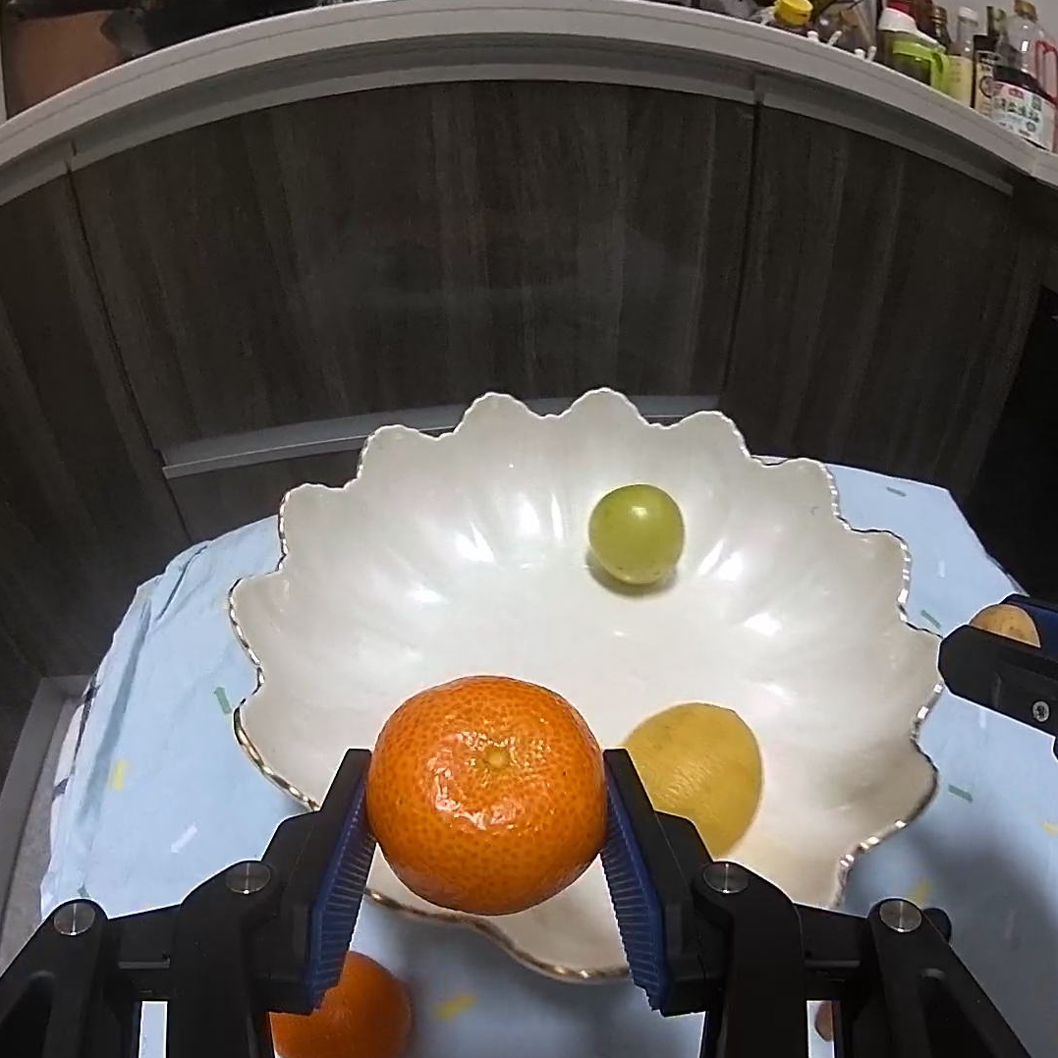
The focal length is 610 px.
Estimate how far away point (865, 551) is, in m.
0.240
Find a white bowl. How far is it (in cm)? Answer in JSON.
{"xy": [445, 566], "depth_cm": 30.5}
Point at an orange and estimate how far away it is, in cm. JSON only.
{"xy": [483, 783], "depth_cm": 9.3}
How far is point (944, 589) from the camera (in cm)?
29.4
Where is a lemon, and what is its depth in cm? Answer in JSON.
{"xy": [696, 756], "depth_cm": 17.9}
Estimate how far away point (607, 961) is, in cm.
13.4
